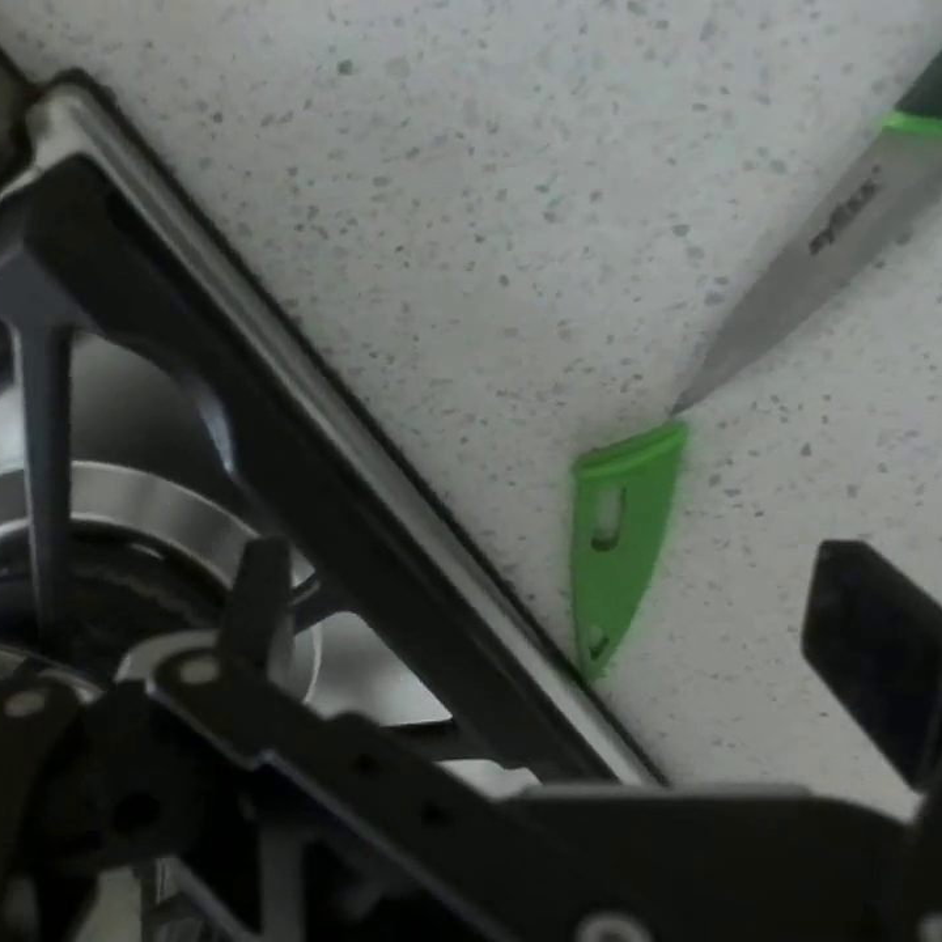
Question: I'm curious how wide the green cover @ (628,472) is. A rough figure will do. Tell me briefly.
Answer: Width-wise, the green cover @ (628,472) comes in at 3 cm.

